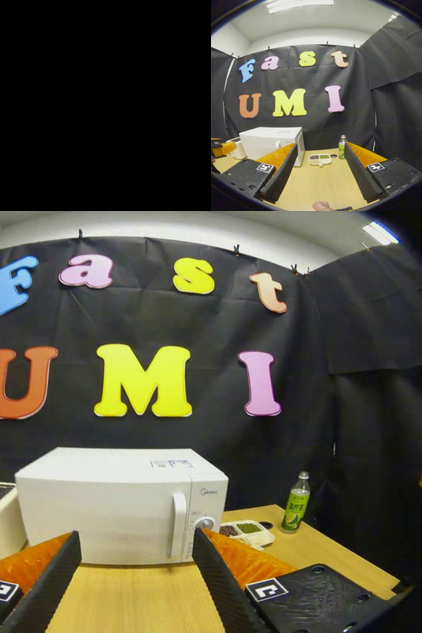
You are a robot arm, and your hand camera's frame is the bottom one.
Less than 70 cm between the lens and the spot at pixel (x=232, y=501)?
no
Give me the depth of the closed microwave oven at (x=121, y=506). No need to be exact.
about 38 cm
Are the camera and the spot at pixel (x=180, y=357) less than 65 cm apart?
no
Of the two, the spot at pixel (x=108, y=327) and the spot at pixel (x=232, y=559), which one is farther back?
the spot at pixel (x=108, y=327)
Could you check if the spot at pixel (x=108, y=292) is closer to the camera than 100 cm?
yes
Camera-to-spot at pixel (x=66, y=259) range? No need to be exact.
about 63 cm
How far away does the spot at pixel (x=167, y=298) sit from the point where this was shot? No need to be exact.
about 81 cm
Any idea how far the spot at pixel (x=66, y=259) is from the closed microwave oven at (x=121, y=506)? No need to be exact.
about 108 cm
